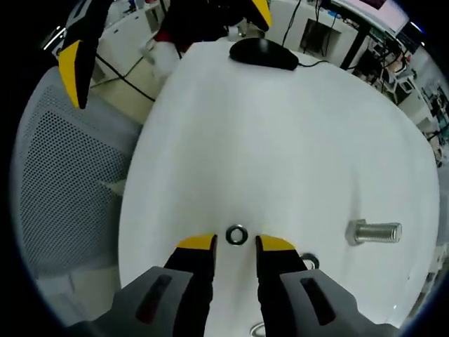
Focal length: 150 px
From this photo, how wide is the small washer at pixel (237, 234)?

0.7 in

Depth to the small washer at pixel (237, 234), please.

4.7 in

